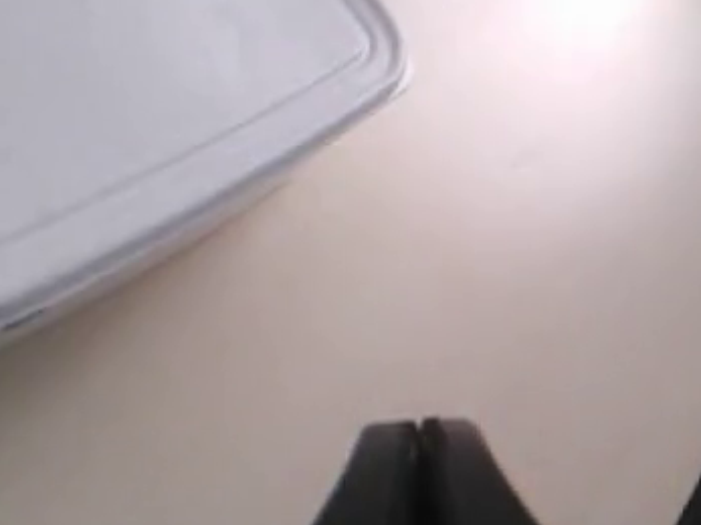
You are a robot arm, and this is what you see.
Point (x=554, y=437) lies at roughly 0.367 metres from the camera.
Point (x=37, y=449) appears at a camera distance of 0.283 metres.
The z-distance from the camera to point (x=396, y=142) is 0.394 metres.
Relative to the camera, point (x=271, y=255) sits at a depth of 0.344 metres.
